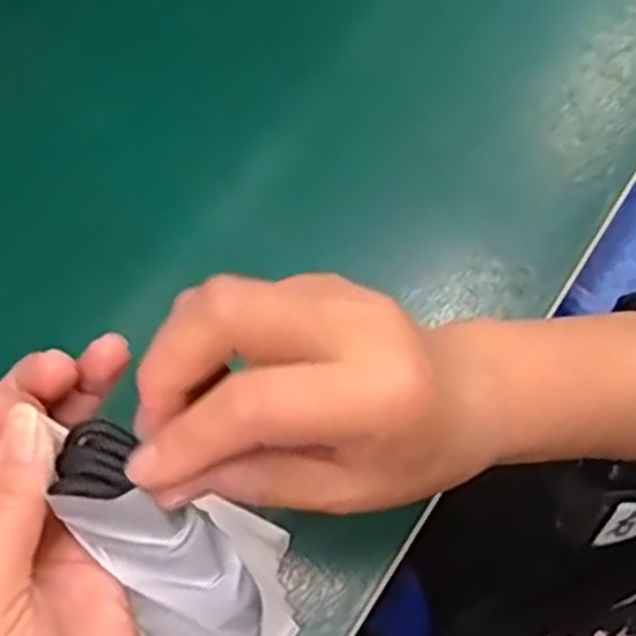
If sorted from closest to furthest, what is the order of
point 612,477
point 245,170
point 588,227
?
point 612,477
point 588,227
point 245,170

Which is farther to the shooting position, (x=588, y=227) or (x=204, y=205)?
(x=204, y=205)

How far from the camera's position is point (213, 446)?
221mm

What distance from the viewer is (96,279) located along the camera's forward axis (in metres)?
0.532

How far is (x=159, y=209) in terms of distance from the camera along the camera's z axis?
0.533 m

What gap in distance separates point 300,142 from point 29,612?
35.3 centimetres

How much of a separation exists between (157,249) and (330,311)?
32.1 centimetres

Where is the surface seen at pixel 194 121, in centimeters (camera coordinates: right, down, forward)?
(-7.7, -12.1, 52.5)

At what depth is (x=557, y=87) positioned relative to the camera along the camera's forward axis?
1.585 ft

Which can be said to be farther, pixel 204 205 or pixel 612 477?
pixel 204 205

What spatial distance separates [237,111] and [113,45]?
0.085m

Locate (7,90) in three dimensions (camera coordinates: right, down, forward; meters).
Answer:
(-0.189, -0.138, 0.513)

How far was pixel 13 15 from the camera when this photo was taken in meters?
0.504

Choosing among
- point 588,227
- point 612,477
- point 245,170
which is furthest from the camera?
point 245,170

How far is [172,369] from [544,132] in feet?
1.063

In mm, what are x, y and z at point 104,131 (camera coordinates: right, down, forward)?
(-134, -117, 528)

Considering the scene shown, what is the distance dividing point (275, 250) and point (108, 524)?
1.009ft

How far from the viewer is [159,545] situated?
0.835ft

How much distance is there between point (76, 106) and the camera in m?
0.525

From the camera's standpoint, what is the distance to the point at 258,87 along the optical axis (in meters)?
0.514

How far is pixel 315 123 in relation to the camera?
0.508 m

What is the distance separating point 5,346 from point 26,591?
0.324 m
